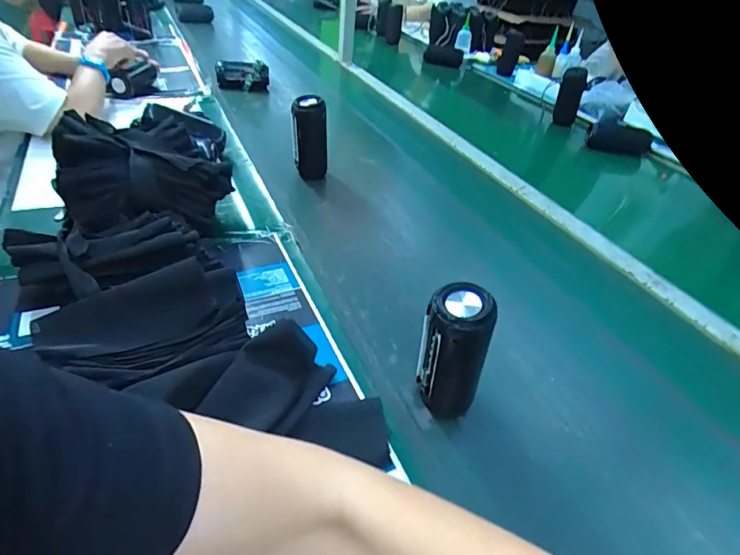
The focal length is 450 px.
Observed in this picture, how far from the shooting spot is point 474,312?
16.01 inches

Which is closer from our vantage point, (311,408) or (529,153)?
(311,408)

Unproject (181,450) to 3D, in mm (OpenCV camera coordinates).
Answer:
(-81, 74, 191)

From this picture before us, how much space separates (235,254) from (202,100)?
54.5cm

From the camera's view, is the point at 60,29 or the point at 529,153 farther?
the point at 529,153

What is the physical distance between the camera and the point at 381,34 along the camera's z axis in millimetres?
1653

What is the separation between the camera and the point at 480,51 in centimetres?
158.5

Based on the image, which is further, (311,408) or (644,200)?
(644,200)

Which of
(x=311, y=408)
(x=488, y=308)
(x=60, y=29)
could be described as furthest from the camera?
(x=60, y=29)

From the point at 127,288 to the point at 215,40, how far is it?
1.141 m

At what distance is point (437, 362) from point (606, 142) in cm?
103.7

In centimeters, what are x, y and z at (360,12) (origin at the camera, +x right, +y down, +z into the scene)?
(-3.5, -92.4, 155.7)

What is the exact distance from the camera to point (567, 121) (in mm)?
1196

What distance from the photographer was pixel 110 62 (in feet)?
2.940

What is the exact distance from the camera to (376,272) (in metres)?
0.663

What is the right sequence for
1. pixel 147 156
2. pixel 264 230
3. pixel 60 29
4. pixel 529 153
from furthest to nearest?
1. pixel 529 153
2. pixel 60 29
3. pixel 264 230
4. pixel 147 156

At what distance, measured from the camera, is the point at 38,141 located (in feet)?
2.476

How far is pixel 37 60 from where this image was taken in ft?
2.753

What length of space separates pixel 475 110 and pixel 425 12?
42.8 cm

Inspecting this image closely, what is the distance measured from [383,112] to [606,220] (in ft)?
2.424

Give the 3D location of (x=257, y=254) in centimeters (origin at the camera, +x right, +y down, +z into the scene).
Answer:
(-16.6, -3.4, 66.0)

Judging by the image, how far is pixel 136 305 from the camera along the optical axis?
1.537ft

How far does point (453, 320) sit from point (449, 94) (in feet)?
4.802
